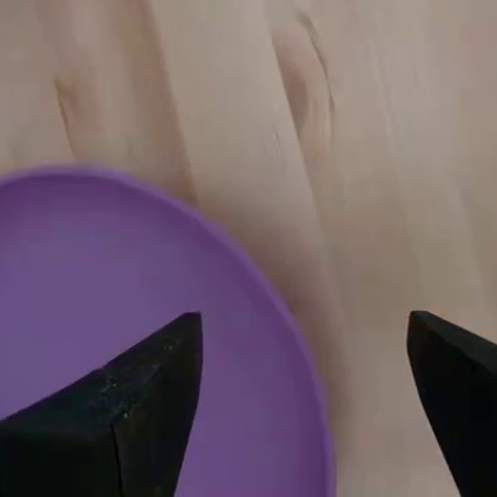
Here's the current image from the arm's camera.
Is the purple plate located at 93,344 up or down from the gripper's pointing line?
down

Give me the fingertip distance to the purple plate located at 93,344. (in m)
0.120

